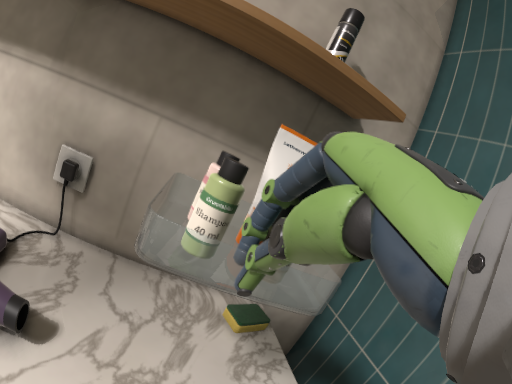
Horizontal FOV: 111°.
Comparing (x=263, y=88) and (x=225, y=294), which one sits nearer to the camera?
(x=263, y=88)

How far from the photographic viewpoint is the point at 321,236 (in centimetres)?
8.7

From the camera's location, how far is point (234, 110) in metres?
0.54

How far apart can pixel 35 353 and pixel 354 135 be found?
17.33 inches

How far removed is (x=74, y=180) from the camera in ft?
1.59

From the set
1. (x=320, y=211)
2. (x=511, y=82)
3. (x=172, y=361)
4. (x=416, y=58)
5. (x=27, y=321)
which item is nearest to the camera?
(x=320, y=211)

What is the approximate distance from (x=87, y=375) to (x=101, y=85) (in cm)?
52.5

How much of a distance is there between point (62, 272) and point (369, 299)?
0.72 metres

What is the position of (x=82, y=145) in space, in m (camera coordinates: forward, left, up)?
(0.478, 0.373, 0.100)

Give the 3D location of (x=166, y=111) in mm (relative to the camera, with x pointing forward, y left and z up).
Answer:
(507, 185, 166)

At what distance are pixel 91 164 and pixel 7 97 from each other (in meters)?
0.29

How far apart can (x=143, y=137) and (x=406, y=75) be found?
70.6 centimetres

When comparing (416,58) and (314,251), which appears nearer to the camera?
(314,251)

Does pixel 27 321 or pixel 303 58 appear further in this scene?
pixel 303 58

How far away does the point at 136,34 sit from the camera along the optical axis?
1.453 feet

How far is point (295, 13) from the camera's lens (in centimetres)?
50.6

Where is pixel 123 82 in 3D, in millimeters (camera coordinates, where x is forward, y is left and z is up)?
(466, 273, 226)

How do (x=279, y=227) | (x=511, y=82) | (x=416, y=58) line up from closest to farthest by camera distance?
1. (x=279, y=227)
2. (x=511, y=82)
3. (x=416, y=58)

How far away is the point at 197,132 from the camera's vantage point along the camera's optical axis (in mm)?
536

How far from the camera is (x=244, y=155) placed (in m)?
0.57

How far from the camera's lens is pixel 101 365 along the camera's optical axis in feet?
0.92

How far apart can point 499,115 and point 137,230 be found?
905 mm

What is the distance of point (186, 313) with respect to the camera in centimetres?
50.0
